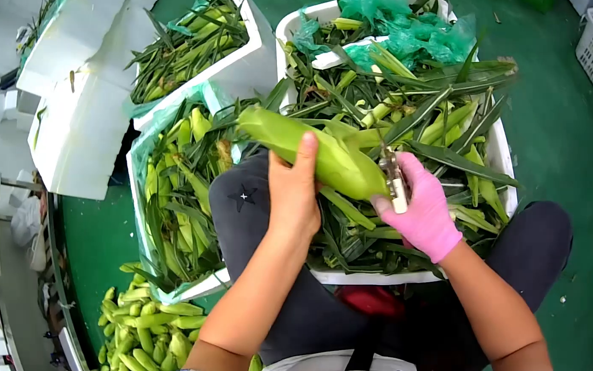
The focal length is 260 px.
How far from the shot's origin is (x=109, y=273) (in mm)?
1307

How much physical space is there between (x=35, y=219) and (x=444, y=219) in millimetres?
2932

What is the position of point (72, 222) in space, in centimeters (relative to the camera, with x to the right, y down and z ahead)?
(-182.2, 29.7, 154.2)

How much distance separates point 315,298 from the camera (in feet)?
1.392

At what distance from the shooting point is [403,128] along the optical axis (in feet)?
1.476

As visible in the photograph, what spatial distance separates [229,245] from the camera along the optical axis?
1.457 ft

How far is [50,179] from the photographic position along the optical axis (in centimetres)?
80.8

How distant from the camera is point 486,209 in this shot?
43.9cm

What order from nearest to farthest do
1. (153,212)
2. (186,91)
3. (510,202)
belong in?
1. (510,202)
2. (153,212)
3. (186,91)

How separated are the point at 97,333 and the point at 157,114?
1765mm

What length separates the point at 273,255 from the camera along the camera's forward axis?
304 millimetres

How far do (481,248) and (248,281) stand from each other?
1.376 feet

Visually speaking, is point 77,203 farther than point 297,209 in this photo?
Yes

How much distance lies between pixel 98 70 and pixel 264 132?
1103 millimetres

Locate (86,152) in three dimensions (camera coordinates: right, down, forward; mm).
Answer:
(-959, -165, 912)

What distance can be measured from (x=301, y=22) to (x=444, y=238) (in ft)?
1.961

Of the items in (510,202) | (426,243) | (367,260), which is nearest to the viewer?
(426,243)

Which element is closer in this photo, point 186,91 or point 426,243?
point 426,243

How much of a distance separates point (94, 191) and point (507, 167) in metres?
1.589

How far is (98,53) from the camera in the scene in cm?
81.0

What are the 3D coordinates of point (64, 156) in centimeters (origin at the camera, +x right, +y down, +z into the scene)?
(-103.7, -14.5, 82.4)

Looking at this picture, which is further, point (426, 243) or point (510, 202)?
point (510, 202)

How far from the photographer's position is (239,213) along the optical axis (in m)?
0.439
